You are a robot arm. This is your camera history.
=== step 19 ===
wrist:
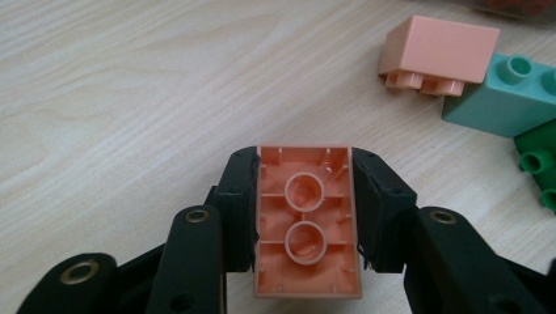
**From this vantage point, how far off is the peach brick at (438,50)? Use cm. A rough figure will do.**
11 cm.

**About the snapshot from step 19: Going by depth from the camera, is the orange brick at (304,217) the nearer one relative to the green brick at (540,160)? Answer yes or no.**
Yes.

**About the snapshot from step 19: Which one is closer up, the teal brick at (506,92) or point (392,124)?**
The teal brick at (506,92).

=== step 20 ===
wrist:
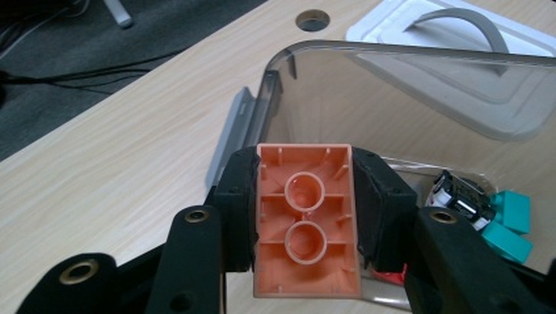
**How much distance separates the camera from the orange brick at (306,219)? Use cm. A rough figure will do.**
9 cm.

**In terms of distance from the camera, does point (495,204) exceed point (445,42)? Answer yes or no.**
No.

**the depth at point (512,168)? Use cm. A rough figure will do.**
28 cm.

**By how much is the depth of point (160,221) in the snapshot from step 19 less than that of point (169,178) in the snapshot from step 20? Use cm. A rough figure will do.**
20 cm.

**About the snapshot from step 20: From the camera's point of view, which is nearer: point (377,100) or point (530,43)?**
Point (377,100).

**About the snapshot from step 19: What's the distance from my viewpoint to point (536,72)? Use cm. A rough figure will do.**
10 cm.

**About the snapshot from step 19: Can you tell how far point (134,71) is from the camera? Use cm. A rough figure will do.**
14 cm.

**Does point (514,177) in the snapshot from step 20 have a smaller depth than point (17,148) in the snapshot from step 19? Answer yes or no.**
No.

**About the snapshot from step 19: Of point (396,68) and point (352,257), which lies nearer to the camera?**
Point (352,257).

